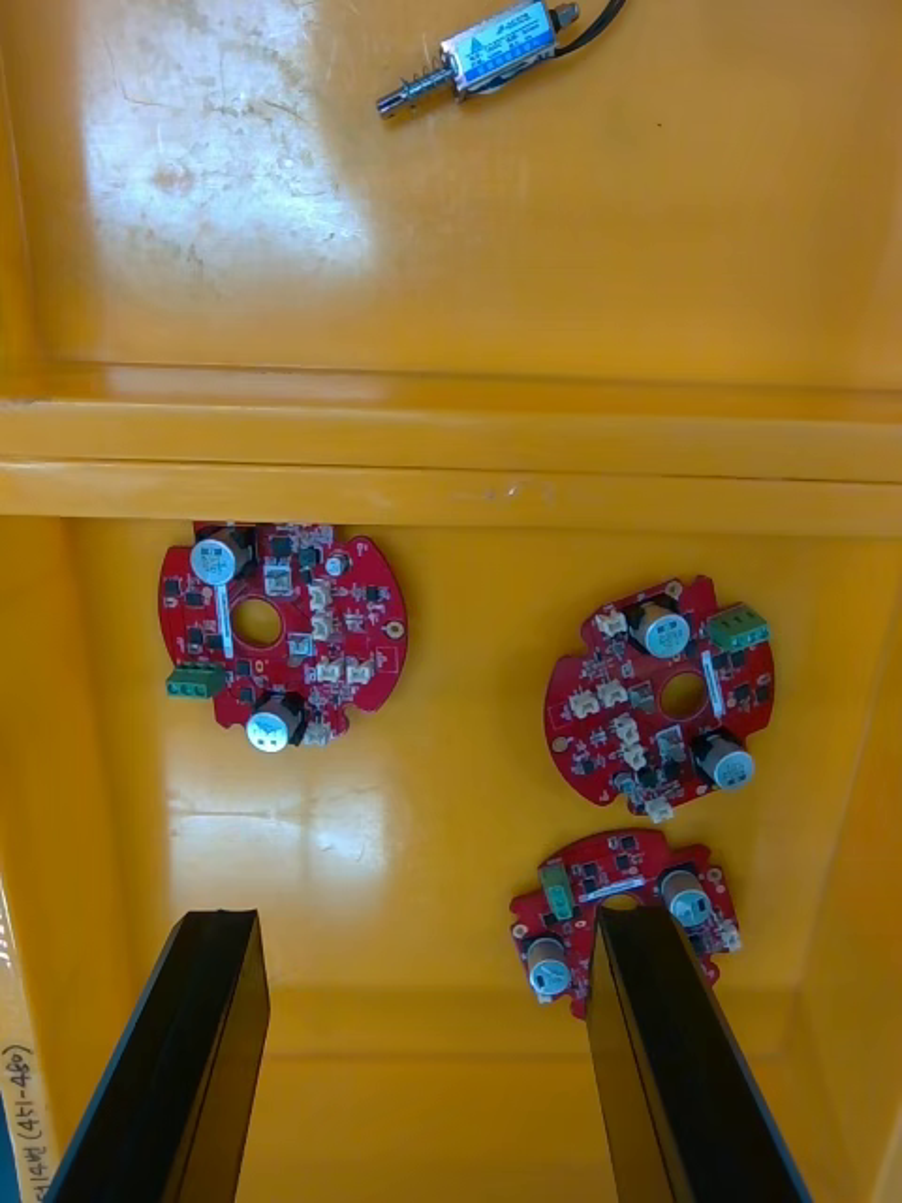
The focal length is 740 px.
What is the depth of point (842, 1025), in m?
0.300
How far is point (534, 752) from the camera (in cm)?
28.9
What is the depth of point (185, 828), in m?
0.300
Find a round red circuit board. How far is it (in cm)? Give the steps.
Position in the image: (339, 624)
Opposite edges: (161, 631), (405, 635)
Apparent span = √((405 − 161)² + (635 − 631)²) = 244 px
Physical span ≈ 9.0 cm
Distance from the camera = focal length × physical span / apparent span = 740 × 9.0 / 244 = 27.3 cm
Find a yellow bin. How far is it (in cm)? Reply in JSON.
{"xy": [671, 290], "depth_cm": 23.6}
